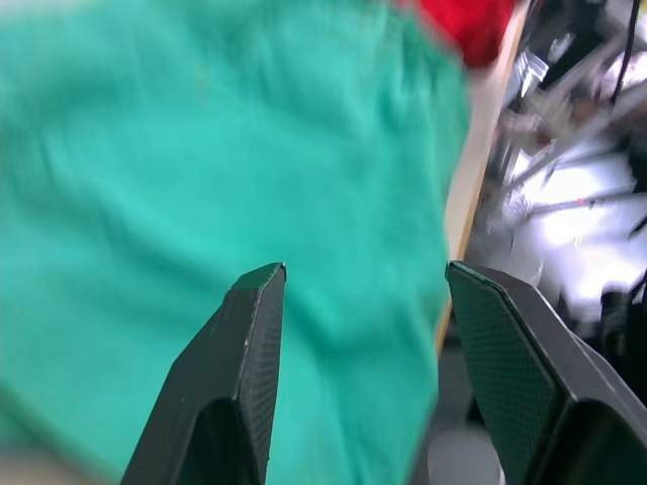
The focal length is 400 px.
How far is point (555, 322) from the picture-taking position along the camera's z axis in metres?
0.066

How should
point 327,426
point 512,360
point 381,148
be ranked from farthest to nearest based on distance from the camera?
1. point 381,148
2. point 327,426
3. point 512,360

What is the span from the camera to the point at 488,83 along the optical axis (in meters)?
0.382

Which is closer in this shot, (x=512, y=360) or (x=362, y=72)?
(x=512, y=360)

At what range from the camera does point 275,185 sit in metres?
0.213

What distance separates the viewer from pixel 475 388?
8.3cm

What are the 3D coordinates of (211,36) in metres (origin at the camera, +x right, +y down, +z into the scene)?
(-0.063, -0.116, 0.225)

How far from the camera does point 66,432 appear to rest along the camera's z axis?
135 mm

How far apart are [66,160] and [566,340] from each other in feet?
0.605

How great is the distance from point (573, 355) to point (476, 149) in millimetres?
294

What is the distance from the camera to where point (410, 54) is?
1.003 ft

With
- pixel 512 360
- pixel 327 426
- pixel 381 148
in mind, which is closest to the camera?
pixel 512 360

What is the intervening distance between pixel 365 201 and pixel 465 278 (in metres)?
0.147

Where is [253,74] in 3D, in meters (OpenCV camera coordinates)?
(-0.042, -0.099, 0.236)

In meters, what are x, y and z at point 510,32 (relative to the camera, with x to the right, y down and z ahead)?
(0.206, -0.230, 0.434)

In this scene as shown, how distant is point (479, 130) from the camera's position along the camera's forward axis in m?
0.340

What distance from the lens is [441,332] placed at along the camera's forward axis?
21.3 centimetres

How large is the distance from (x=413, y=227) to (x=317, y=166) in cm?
6.7

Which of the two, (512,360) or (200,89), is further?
(200,89)

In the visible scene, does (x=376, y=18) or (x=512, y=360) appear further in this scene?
(x=376, y=18)

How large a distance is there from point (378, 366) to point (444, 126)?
0.191m

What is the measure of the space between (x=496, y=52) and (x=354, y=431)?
0.357 metres

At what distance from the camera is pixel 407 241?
23.0 centimetres
